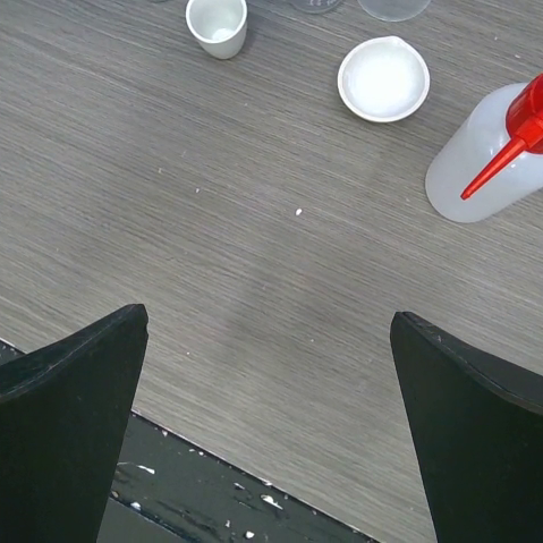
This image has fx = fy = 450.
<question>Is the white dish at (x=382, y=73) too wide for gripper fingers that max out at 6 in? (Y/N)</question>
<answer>N.</answer>
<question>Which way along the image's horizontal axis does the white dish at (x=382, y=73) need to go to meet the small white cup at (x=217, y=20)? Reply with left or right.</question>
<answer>Left.</answer>
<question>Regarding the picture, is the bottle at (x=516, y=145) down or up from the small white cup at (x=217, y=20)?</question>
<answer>Down.</answer>
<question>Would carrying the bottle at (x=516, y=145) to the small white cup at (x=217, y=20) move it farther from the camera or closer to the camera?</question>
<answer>Farther.</answer>
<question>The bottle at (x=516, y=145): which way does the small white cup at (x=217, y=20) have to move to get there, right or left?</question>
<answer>Right.</answer>
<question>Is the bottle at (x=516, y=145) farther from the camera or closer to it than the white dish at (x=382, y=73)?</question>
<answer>Closer.</answer>
